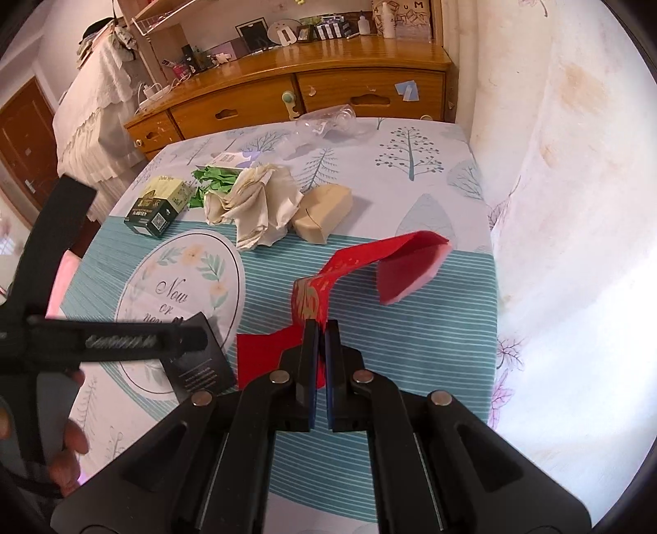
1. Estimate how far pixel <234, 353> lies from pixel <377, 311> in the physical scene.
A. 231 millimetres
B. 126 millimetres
B.
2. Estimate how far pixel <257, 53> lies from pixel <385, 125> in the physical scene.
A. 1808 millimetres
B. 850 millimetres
B.
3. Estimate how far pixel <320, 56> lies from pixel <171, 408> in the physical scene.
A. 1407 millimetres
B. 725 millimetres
B.
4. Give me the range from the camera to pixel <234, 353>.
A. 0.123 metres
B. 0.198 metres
B.
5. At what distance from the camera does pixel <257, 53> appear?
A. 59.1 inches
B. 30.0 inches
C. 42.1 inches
B.
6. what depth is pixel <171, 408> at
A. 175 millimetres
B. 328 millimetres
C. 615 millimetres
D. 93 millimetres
A.
